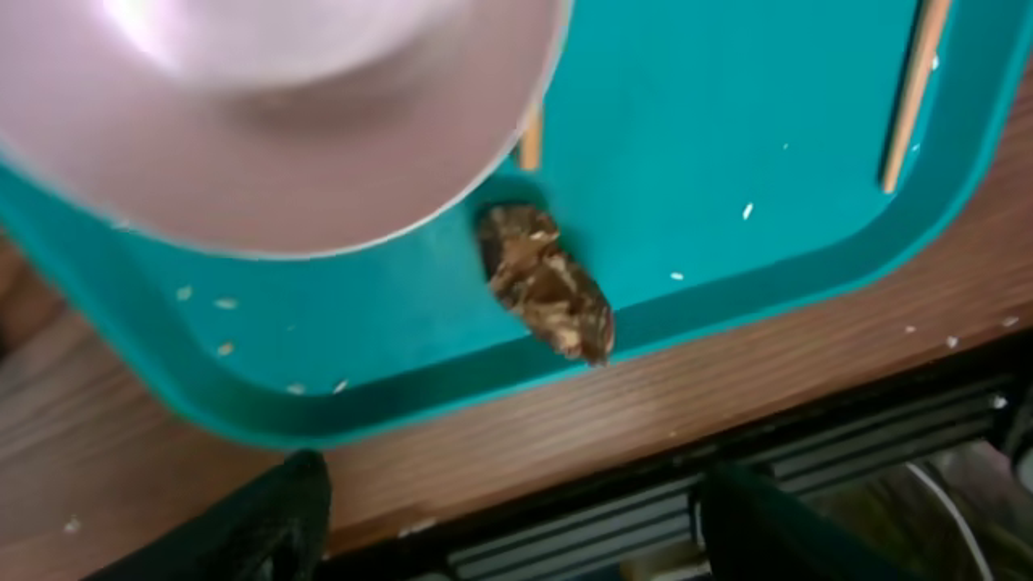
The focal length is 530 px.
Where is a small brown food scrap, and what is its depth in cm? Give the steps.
Pixel: (546, 302)
Edges: (490, 207), (595, 364)
Span in pixels = √((595 − 490)² + (364 − 207)²) = 189 px
True span ≈ 6.5 cm
Distance = focal length × true span ÷ span in pixels = 530 × 6.5 ÷ 189 = 18.2 cm
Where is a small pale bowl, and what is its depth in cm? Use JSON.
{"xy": [291, 112], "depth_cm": 14.3}
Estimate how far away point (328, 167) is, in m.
0.14
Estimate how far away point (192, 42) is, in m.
0.13
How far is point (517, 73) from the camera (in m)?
0.12
